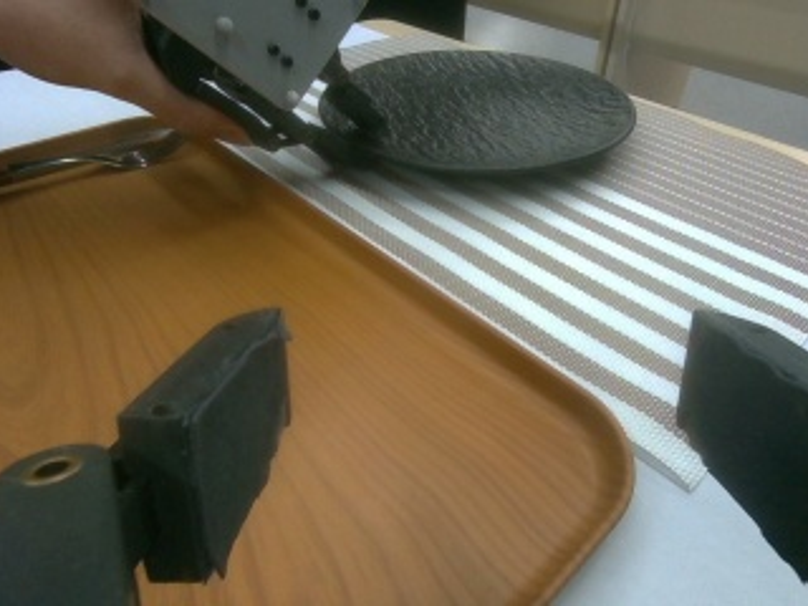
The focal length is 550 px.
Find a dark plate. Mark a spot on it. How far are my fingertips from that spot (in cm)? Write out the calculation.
Where the fingertips would meet: pixel (476, 335), depth ≈ 11.2 cm
Dark plate: pixel (488, 112), depth ≈ 38.5 cm
Forward = object depth - fingertip depth = 38.5 - 11.2 = 27.3 cm
Right of the fingertips ≈ 3.0 cm
Down from the fingertips ≈ -14.0 cm
Total distance = sqrt(forward^2 + right^2 + down^2) = sqrt(27.3^2 + 3.0^2 + (-14.0)^2) = 30.8 cm
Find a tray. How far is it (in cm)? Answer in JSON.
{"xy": [448, 496], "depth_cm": 17.3}
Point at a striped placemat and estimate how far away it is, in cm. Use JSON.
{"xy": [582, 253], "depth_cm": 27.5}
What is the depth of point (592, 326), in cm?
23.5
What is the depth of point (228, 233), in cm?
27.8
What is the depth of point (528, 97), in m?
0.397
